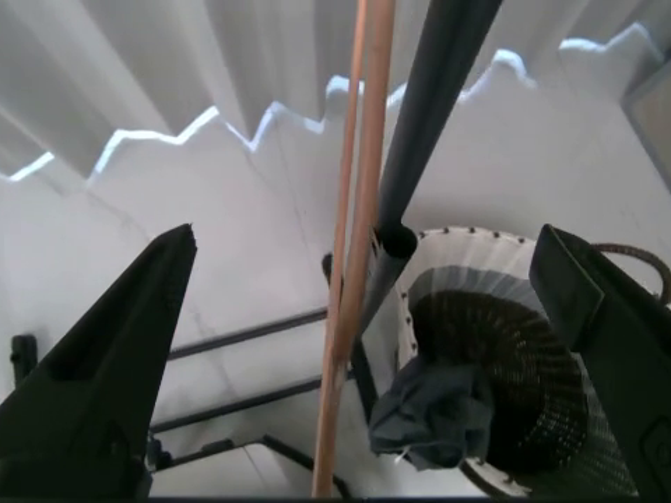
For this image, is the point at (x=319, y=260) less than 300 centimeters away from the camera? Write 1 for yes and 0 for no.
1
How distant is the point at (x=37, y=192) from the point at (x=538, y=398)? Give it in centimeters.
123.6
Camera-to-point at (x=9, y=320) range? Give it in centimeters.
101.2
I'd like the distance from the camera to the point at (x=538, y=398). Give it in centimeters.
90.0
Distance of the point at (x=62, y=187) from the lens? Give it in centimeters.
109.3
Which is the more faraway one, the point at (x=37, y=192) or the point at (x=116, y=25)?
point at (x=37, y=192)
